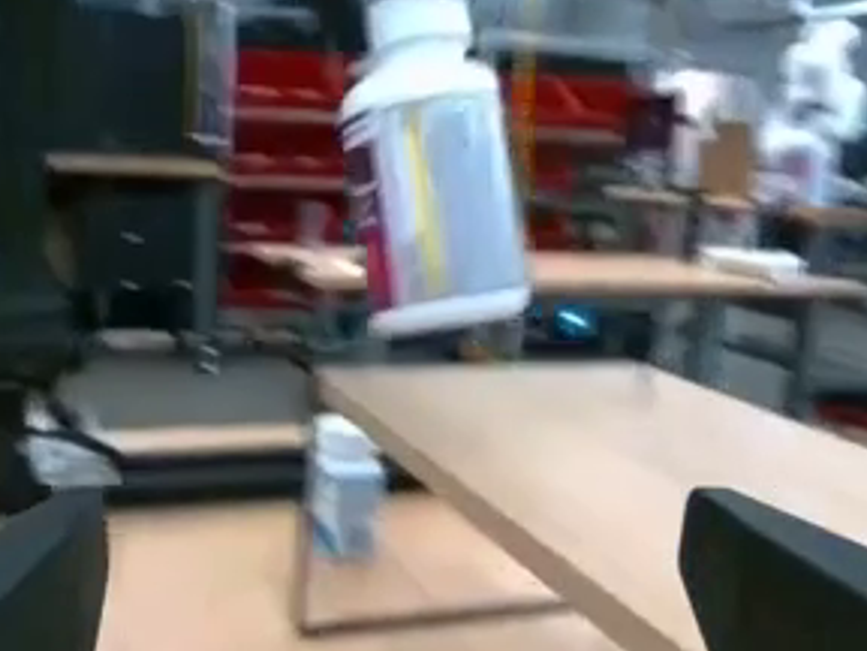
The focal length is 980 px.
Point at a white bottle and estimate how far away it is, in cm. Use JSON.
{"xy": [425, 143], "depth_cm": 37.5}
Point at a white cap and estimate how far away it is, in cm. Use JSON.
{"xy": [419, 16], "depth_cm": 38.0}
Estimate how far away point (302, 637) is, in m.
0.517
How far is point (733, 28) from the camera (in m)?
4.733
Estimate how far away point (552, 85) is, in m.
4.473
